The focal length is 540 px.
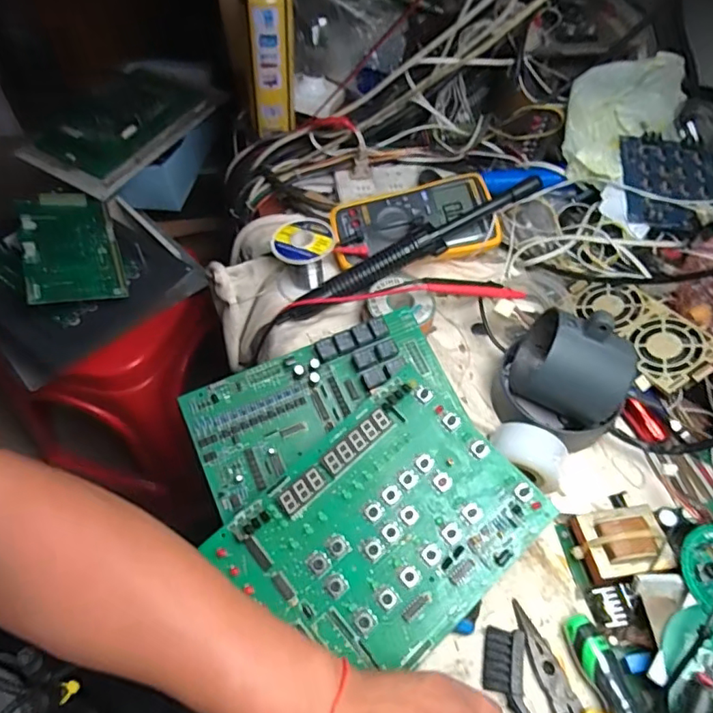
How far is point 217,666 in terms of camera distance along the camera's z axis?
0.291 m

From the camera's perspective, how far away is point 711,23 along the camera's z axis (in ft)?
2.180

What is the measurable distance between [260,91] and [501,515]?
0.586 meters

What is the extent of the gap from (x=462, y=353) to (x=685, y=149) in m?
0.351

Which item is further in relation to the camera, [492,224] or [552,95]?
[552,95]

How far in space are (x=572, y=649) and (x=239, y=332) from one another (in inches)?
16.85

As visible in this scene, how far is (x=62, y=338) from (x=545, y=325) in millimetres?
594

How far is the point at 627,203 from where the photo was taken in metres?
0.578

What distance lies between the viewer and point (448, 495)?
41.4cm

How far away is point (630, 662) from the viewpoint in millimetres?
388

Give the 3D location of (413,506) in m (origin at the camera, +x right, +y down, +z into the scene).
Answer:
(0.041, 0.111, 0.409)

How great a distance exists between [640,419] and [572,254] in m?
0.181

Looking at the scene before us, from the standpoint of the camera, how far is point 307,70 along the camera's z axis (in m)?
0.750

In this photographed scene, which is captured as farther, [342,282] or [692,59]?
[692,59]

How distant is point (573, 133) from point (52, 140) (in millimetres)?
791

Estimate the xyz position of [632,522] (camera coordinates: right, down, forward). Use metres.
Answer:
(0.207, 0.124, 0.420)

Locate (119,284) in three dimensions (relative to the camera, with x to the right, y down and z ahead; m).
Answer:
(-0.317, -0.097, 0.703)

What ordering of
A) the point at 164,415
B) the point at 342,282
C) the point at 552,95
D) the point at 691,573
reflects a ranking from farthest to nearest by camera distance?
1. the point at 164,415
2. the point at 552,95
3. the point at 342,282
4. the point at 691,573

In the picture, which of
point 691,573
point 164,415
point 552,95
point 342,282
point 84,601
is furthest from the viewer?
point 164,415

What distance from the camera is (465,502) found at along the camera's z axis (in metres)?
0.413

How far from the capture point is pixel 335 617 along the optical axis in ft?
1.260

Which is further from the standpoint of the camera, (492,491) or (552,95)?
(552,95)

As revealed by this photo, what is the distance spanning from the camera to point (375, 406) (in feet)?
1.448
